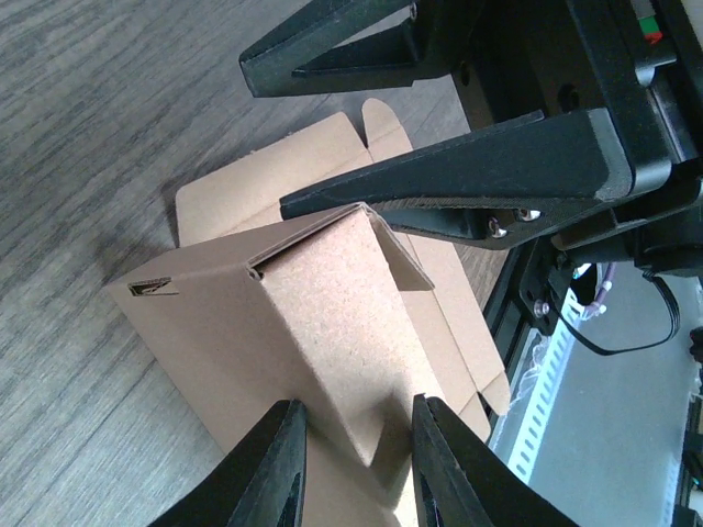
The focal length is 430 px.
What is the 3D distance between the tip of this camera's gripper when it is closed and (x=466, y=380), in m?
0.24

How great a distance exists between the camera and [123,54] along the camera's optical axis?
18.2cm

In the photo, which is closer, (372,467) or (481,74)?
(372,467)

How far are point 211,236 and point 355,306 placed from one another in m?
0.14

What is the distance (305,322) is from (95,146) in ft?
0.48

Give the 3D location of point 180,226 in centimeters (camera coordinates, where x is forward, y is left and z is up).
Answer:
(19.3, 7.9, 1.8)

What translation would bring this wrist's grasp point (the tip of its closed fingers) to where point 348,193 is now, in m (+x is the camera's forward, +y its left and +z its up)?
(0.009, 0.002, 0.052)

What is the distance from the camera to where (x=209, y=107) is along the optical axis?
20.5 centimetres

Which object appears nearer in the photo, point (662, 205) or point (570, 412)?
point (662, 205)

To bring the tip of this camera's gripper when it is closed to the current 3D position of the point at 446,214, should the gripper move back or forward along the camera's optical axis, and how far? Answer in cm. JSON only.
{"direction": "forward", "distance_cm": 3.8}

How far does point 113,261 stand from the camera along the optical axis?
17.6 centimetres

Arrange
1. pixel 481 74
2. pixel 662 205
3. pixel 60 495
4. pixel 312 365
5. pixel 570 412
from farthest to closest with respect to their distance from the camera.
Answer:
pixel 570 412
pixel 60 495
pixel 481 74
pixel 662 205
pixel 312 365

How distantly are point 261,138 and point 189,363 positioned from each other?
0.408 ft

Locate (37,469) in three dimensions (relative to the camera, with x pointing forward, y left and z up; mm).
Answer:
(156, 117, -74)

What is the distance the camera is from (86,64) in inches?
6.81

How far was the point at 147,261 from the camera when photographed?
0.599 feet

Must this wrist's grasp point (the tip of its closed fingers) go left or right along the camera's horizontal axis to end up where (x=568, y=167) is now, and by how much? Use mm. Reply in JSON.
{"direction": "right", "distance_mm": 44}

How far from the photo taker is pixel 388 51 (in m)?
0.14

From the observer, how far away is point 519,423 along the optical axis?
35.4cm

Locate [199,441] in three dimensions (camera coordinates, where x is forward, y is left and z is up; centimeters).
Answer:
(19.3, 7.1, -7.9)

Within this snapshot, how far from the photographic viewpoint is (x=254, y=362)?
10.1 cm

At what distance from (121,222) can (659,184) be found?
185 millimetres

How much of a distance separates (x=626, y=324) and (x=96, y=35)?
1.898ft

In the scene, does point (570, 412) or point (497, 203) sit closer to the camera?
point (497, 203)

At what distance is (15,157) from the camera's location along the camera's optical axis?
157 mm

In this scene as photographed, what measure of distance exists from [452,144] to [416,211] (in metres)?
0.03

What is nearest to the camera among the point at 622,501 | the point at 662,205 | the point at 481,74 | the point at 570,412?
the point at 662,205
